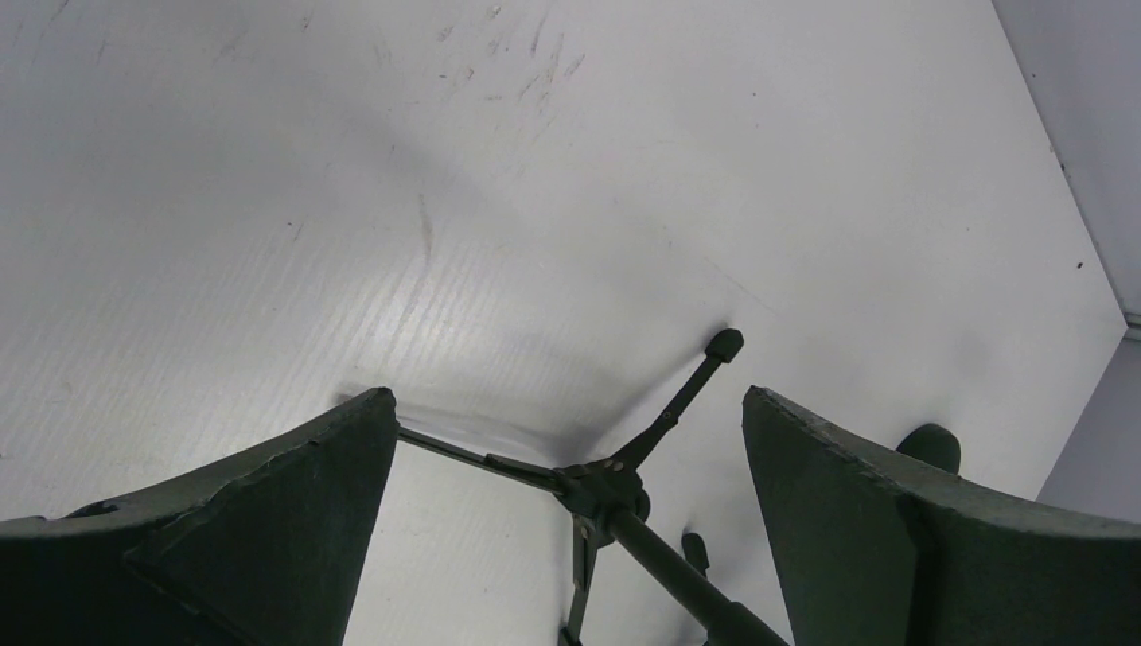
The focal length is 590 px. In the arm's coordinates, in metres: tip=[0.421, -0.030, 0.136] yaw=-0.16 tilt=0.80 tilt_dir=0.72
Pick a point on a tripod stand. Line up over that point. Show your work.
Tripod stand: at (596, 487)
Where the gripper would land: (423, 308)
Offset right in the image ≈ 0.067 m
Offset up in the image ≈ -0.091 m
Image right, in the arm's axes = (cos(yaw), sin(yaw)) = (cos(-0.16), sin(-0.16)) = (0.987, -0.159)
Image up, in the arm's axes = (-sin(yaw), cos(yaw)) = (0.159, 0.987)
Move = offset right · image right + offset up · image up = 0.067 · (0.987, -0.159) + (-0.091) · (0.159, 0.987) = (0.052, -0.100) m
Target = tip + move = (0.421, -0.030) + (0.052, -0.100) = (0.473, -0.130) m
Distance to move = √(0.052² + (-0.100)²) = 0.113 m
Lined up before moving (within 0.02 m)? 0.113 ≥ 0.02, so no
